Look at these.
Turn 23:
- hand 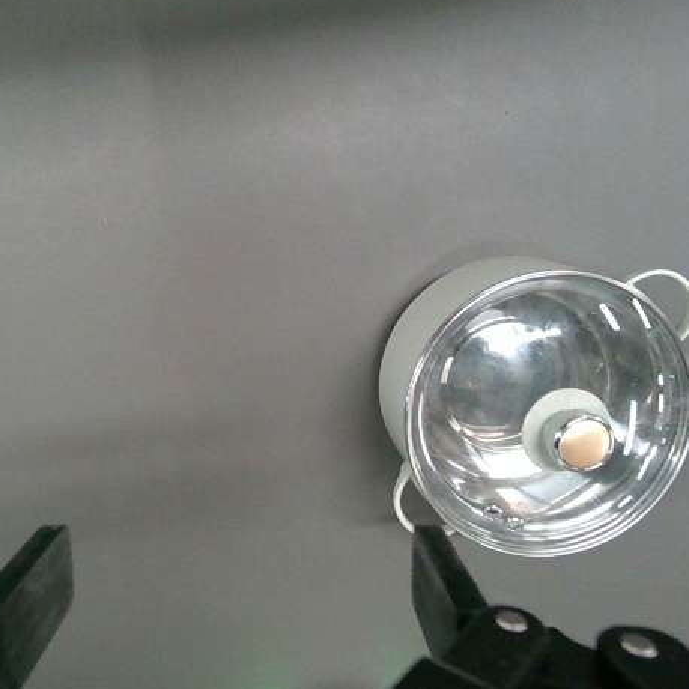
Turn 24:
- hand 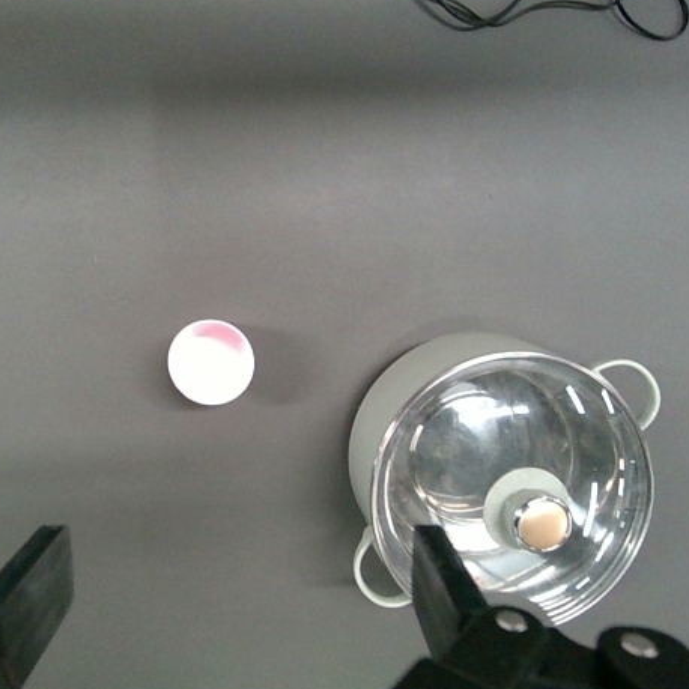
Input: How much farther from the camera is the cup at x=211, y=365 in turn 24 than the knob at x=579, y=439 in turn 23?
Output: 144 mm
